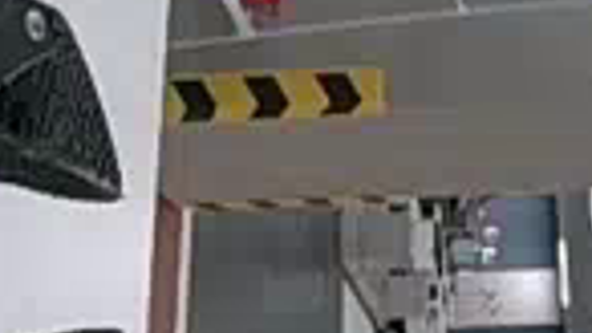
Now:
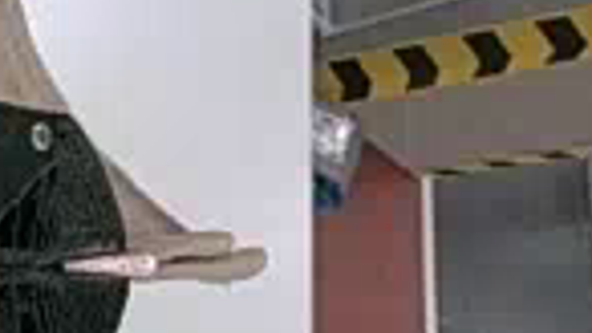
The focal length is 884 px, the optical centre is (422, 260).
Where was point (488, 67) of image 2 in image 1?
[266, 110]
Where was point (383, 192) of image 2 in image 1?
hidden
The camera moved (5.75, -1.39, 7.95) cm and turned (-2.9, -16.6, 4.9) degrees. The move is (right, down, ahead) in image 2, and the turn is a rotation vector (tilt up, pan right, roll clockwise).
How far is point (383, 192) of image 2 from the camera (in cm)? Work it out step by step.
In image 1: hidden, so can't triangulate
Depth by eye ≈ 293.9 cm
